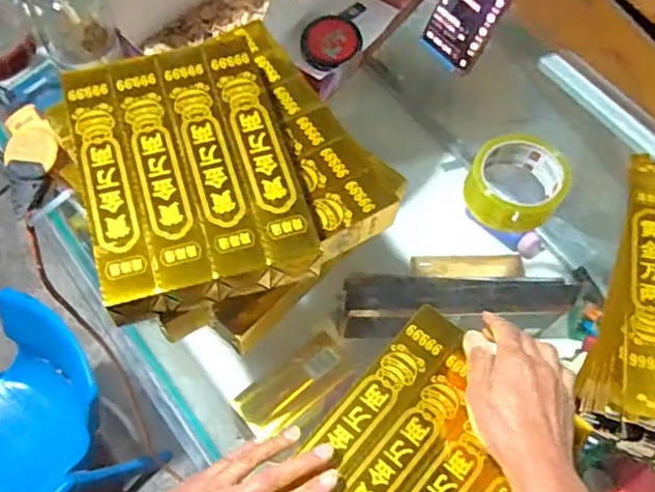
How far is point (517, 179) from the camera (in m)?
0.586
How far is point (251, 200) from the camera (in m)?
0.495
